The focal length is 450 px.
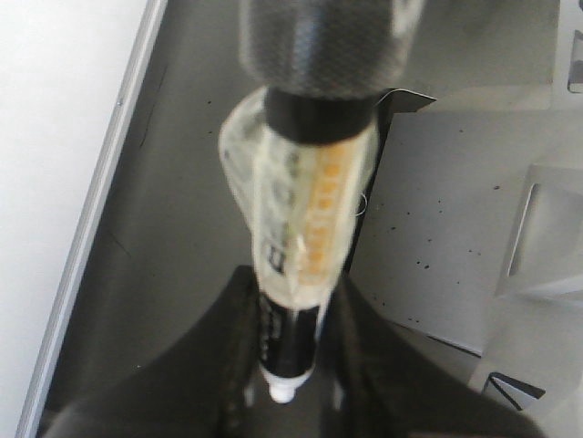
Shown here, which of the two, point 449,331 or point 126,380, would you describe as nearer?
point 126,380

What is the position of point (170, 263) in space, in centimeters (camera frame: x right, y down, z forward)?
(-27.2, 14.4, 100.2)

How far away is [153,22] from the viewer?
359 millimetres

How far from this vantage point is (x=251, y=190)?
0.095m

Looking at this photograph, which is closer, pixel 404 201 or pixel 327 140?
pixel 327 140

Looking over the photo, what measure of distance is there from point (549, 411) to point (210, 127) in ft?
2.703

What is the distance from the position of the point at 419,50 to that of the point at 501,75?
8.00 inches

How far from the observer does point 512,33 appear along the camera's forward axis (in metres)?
1.061

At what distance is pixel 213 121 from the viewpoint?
3.321 feet

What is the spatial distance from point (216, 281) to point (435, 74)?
0.696m

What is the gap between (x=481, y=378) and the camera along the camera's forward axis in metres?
0.448

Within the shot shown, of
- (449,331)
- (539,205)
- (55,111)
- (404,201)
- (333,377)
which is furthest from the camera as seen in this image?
(404,201)

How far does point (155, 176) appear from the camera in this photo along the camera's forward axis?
100.2 centimetres

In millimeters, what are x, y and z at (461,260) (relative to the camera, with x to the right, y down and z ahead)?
(210, 77, 558)

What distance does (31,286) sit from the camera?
0.327 meters

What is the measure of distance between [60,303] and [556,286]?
388 millimetres

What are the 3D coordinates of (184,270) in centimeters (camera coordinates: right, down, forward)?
(-24.2, 16.1, 100.4)

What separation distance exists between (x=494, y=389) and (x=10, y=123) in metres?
0.463

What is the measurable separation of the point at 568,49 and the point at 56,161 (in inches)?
17.92

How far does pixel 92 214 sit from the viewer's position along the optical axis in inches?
14.08

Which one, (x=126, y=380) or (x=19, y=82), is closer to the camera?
(x=126, y=380)

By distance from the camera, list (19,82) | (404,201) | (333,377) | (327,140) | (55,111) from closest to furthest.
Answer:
(327,140) < (333,377) < (19,82) < (55,111) < (404,201)

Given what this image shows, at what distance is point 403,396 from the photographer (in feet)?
0.216
